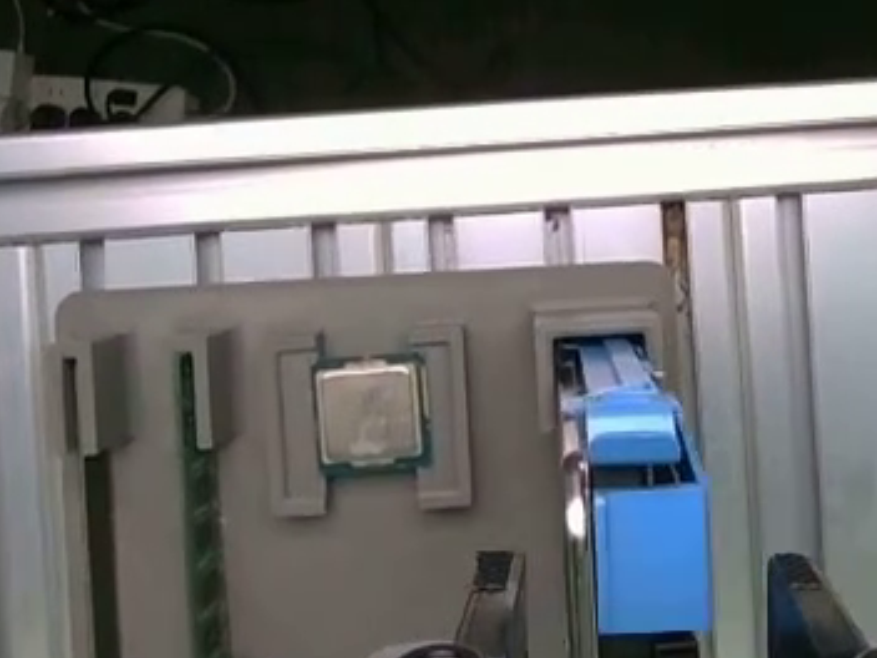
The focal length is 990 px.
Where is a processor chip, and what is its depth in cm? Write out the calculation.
Location: (369, 397)
Opposite edges: (367, 359), (375, 468)
Span in pixels = sqrt((375 - 367)**2 + (468 - 359)**2) = 109 px
Physical span ~ 3.5 cm
Distance from the camera = focal length * physical span / span in pixels = 990 * 3.5 / 109 = 31.8 cm
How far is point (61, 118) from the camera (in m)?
1.117
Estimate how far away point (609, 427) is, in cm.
17.6
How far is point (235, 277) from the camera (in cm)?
33.4
